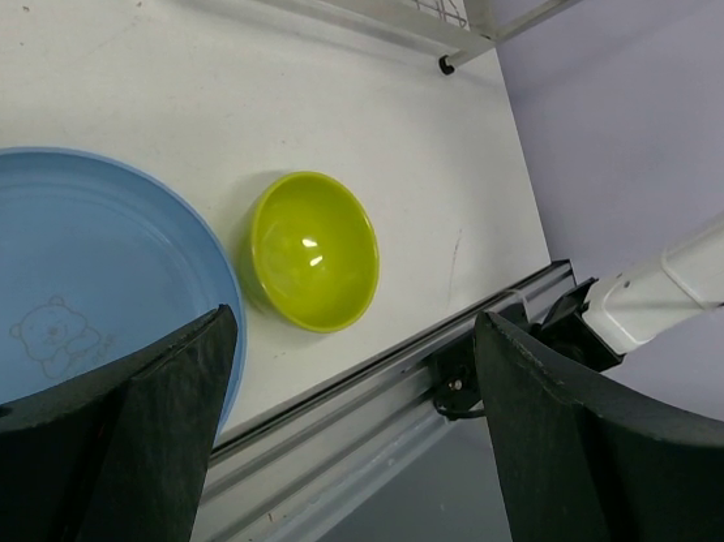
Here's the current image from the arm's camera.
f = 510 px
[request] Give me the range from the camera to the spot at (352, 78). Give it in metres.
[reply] About 0.489 m from the camera.
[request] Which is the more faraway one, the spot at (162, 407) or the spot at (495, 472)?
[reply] The spot at (495, 472) is further away.
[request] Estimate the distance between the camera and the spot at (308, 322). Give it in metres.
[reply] It's about 0.351 m away.
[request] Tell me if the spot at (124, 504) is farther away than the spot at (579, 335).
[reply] no
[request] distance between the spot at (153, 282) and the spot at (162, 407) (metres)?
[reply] Just about 0.232 m.
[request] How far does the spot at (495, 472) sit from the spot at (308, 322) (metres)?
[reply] The distance is about 0.324 m.
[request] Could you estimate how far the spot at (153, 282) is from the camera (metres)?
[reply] Looks like 0.316 m.
